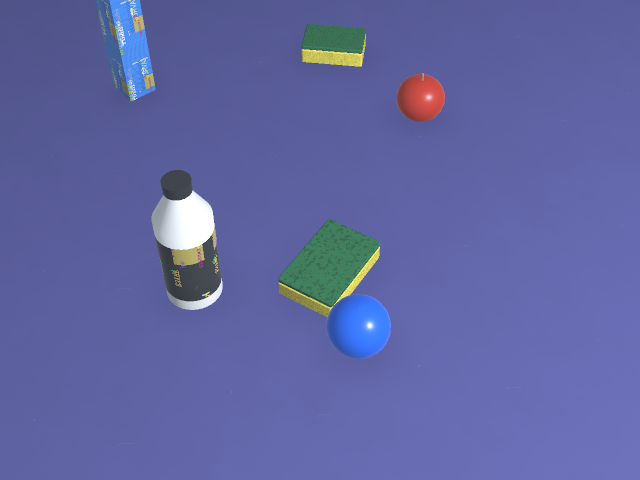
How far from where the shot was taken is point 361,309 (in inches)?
34.14

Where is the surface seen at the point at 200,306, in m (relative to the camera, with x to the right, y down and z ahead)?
(-0.131, 0.073, 0.949)

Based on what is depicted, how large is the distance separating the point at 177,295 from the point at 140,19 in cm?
40.0

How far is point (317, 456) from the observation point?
32.75 inches

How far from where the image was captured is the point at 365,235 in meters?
0.989

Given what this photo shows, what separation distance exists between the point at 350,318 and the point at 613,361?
28.3 centimetres

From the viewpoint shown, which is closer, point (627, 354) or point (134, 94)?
point (627, 354)

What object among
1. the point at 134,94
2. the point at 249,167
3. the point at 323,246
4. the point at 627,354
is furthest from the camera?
the point at 134,94

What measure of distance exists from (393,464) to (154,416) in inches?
9.47

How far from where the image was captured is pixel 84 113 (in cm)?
117.7

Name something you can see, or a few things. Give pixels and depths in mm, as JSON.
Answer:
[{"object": "ball", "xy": [358, 326], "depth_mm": 861}, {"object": "sponge", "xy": [329, 267], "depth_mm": 957}]

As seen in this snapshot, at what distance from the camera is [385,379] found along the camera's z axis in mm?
890

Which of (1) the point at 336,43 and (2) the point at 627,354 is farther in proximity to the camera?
(1) the point at 336,43

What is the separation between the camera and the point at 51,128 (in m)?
1.156

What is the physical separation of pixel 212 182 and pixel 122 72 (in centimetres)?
21.5

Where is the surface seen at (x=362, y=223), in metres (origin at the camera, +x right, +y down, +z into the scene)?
(0.051, -0.020, 1.038)

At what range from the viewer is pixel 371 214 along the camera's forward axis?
1.048 meters

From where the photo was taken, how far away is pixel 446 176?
42.99 inches
